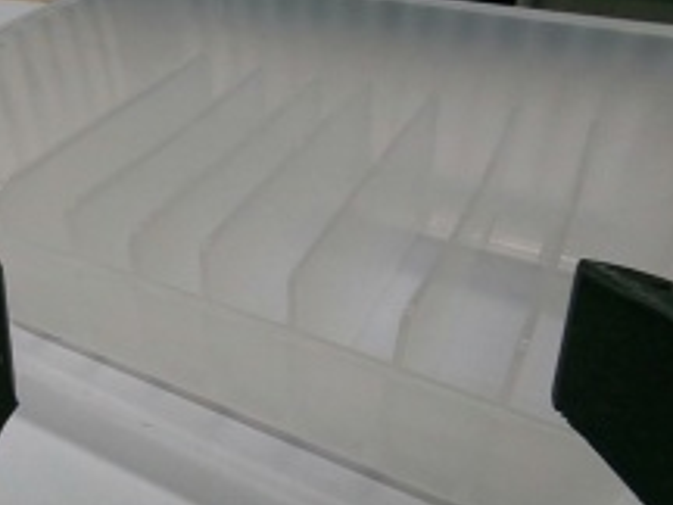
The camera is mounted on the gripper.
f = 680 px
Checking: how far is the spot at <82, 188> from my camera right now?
22.9 centimeters or so.
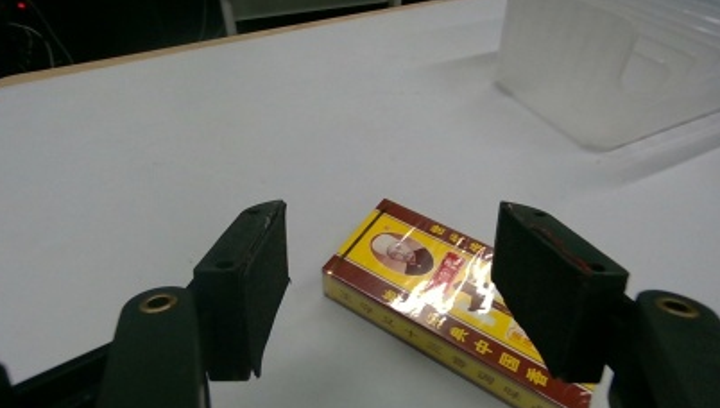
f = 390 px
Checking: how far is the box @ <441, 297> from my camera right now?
17.8 centimeters or so.
